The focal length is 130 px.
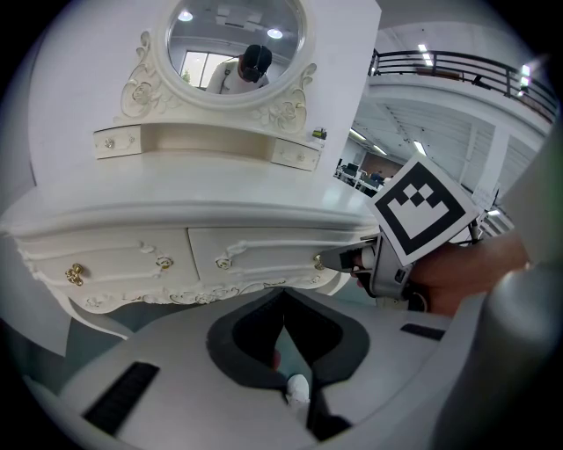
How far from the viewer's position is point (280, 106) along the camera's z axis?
383mm

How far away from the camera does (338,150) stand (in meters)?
0.61

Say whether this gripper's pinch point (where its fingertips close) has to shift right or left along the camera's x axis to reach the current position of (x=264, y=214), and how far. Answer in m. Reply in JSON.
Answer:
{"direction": "left", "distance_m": 0.026}

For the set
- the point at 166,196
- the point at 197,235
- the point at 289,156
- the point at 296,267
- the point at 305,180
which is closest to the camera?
the point at 166,196

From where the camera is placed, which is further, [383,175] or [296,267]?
[383,175]

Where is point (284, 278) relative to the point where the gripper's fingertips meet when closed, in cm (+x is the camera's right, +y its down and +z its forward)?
(-0.1, 4.5, 12.6)

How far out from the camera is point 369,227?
229mm

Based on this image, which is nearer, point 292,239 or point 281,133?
point 292,239

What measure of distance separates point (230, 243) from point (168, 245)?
0.263ft

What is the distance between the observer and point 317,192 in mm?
248

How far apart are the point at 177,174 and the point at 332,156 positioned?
26.83 inches

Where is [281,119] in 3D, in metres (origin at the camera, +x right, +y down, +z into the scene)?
(0.000, -0.389, 0.412)

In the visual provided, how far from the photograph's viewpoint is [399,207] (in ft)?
0.28

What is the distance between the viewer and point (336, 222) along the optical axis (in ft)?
0.62

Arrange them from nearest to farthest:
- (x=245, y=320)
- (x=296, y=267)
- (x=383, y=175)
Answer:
(x=245, y=320)
(x=296, y=267)
(x=383, y=175)

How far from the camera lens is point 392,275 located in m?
0.09

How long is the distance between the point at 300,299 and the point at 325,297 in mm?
18

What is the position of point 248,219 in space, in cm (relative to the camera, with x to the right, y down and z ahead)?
(-3.5, -0.6, 14.1)

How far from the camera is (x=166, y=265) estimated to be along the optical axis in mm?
151

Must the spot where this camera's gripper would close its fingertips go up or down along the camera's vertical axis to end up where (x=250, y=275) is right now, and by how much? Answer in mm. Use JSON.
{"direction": "down", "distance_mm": 30}

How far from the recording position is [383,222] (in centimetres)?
9.5

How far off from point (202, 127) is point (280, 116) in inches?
10.62

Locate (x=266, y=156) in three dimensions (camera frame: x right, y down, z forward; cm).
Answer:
(-5.0, -23.0, 41.8)

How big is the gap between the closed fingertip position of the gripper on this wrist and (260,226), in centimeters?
7.5

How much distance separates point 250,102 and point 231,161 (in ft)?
0.83

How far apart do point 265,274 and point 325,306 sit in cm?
15.8

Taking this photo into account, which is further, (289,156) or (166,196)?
(289,156)
